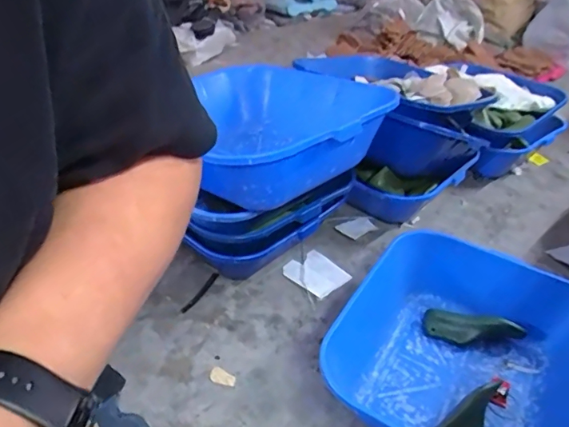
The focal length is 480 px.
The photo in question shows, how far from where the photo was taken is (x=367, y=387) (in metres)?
1.070

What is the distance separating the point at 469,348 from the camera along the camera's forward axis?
46.11 inches

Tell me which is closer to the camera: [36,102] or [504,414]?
[36,102]

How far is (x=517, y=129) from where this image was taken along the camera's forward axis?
69.70 inches

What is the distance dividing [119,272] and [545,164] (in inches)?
84.51

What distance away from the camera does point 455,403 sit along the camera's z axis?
105.7cm

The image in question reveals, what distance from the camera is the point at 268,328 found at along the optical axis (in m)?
1.189

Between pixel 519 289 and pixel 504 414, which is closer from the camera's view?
pixel 504 414

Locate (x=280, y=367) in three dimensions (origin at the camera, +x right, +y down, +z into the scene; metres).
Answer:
(-0.010, 0.356, 1.110)

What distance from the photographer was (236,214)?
0.983 m

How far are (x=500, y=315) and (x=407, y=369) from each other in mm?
299

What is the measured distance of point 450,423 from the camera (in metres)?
1.005

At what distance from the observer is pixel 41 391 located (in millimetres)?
191

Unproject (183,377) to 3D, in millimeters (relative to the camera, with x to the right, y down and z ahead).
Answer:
(-226, 366, 1071)

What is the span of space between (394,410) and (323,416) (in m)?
0.156

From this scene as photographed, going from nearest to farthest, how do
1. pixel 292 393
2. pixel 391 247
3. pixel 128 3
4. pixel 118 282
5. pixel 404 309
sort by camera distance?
pixel 128 3 → pixel 118 282 → pixel 292 393 → pixel 391 247 → pixel 404 309

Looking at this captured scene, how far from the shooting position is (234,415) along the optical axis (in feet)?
3.278

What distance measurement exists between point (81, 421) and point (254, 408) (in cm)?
88.4

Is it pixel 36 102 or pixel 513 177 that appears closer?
pixel 36 102

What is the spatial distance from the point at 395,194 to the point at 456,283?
0.306m

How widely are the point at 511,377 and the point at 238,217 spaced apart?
74.7cm

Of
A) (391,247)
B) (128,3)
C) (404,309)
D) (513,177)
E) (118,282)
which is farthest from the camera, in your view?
(513,177)

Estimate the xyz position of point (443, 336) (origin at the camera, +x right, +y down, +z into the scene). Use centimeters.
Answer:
(39.4, 30.5, 119.4)
